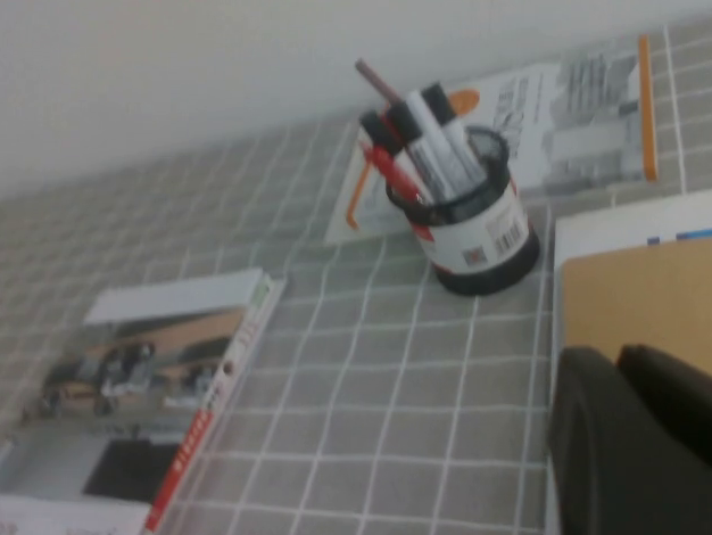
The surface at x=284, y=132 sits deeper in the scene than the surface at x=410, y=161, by 39 cm.
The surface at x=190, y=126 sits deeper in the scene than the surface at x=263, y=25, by 14 cm.
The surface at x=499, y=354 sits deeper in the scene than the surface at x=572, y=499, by 37 cm.
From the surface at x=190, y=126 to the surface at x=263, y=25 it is 20 cm.
